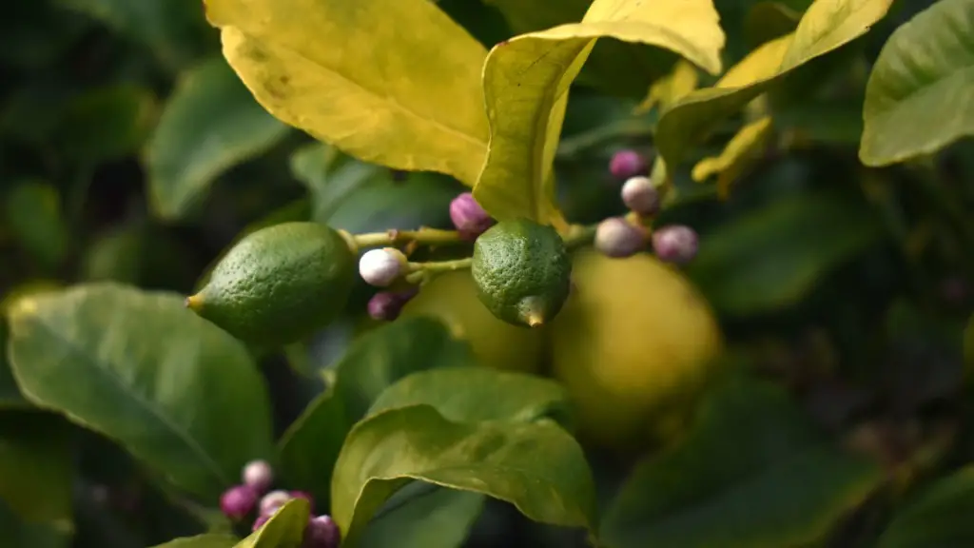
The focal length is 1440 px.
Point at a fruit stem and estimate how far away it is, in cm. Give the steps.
Position in the image: (408, 237)
Endpoints: (353, 239), (464, 240)
Apparent span = √((464 − 353)² + (240 − 239)²) = 111 px
Real span ≈ 2.4 cm
Depth = focal length × real span / apparent span = 1440 × 2.4 / 111 = 31.1 cm
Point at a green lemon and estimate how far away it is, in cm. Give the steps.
Position in the image: (278, 283)
Endpoints: (200, 314), (354, 256)
Apparent span = √((354 − 200)² + (314 − 256)²) = 165 px
Real span ≈ 3.4 cm
Depth = focal length × real span / apparent span = 1440 × 3.4 / 165 = 29.7 cm
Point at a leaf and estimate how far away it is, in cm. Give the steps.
Position in the image: (146, 381)
Endpoints: (14, 306), (270, 451)
Apparent span = √((270 − 14)² + (451 − 306)²) = 294 px
Real span ≈ 7.2 cm
Depth = focal length × real span / apparent span = 1440 × 7.2 / 294 = 35.3 cm
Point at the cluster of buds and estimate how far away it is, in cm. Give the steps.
Position in the image: (272, 503)
Endpoints: (234, 485), (340, 539)
Apparent span = √((340 − 234)² + (539 − 485)²) = 119 px
Real span ≈ 2.7 cm
Depth = focal length × real span / apparent span = 1440 × 2.7 / 119 = 32.7 cm
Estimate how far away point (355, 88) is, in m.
0.298
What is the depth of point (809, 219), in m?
0.412
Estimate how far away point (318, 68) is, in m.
0.295
